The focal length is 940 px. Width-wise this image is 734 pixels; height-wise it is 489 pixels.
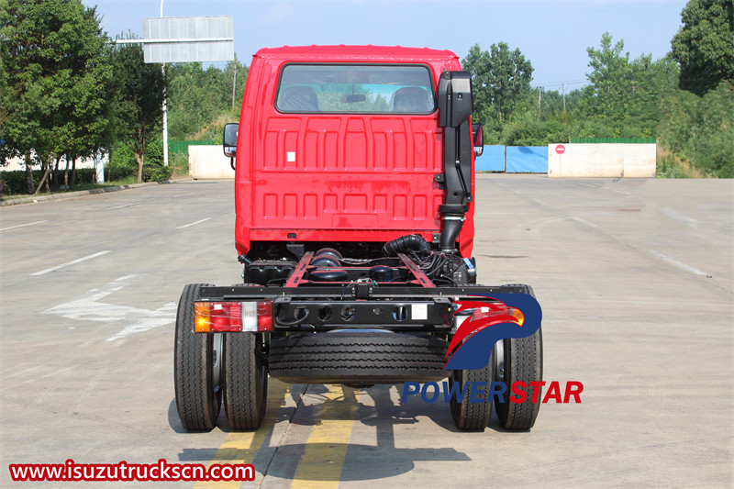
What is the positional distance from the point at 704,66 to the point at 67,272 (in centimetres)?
6073

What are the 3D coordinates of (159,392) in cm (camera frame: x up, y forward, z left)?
(-110, 701, 155)

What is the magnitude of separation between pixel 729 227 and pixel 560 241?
18.2 ft

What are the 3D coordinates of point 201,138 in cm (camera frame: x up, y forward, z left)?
(786, 6994, 1234)

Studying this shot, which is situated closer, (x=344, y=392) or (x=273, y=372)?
(x=273, y=372)

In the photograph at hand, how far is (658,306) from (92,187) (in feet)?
120

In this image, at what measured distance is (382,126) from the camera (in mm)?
7551

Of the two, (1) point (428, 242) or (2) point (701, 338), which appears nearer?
(1) point (428, 242)

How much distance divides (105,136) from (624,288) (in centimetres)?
3291

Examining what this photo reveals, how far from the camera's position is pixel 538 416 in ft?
20.7

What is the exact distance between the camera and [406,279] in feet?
20.1

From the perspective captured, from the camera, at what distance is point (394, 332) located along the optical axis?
4887mm

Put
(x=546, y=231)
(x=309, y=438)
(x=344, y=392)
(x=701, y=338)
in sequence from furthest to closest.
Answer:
(x=546, y=231)
(x=701, y=338)
(x=344, y=392)
(x=309, y=438)

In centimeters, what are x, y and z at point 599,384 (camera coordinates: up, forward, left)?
(-108, 720, -178)

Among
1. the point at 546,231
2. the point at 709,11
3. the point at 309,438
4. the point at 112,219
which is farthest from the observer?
the point at 709,11

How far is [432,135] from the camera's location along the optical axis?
7.52 m

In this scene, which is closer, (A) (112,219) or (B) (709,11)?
(A) (112,219)

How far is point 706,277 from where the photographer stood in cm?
1370

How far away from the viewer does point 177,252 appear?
16688 mm

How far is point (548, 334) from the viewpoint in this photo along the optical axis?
9195mm

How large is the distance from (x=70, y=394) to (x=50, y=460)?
1657 millimetres

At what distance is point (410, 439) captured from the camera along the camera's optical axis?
5715 millimetres

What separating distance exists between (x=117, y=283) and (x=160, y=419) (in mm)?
7091
